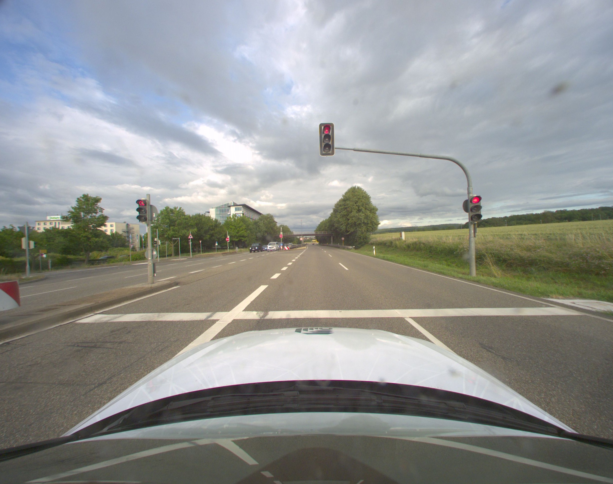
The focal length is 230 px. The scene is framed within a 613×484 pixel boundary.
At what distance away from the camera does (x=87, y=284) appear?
10.9 metres

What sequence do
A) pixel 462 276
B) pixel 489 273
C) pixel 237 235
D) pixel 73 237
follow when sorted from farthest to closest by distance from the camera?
pixel 237 235, pixel 73 237, pixel 489 273, pixel 462 276

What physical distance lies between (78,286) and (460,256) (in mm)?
21572

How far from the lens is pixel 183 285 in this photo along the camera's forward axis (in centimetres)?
866

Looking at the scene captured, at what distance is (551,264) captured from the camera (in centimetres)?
966

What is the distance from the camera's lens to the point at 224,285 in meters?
8.47

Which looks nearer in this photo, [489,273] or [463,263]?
[489,273]

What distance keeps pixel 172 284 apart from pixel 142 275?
22.8 feet

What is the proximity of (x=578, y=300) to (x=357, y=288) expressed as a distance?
552 cm

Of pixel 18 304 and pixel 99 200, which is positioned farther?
pixel 99 200

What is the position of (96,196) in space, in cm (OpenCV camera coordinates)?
(-3993, -819, 4277)

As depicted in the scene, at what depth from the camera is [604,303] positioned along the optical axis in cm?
553

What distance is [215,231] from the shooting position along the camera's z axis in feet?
191

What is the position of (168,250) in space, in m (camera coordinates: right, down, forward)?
(-42.33, 2.90, 68.16)

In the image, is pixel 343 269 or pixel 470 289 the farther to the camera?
pixel 343 269

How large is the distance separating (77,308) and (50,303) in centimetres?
260

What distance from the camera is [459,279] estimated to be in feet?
29.2

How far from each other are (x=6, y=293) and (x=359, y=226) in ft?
148

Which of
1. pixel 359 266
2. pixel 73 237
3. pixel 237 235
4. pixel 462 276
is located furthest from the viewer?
pixel 237 235

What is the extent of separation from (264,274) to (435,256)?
1457cm

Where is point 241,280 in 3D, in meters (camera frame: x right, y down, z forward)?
(-2.85, 1.63, 9.47)

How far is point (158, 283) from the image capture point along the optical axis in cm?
857

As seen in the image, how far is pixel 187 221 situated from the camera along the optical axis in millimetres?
50708
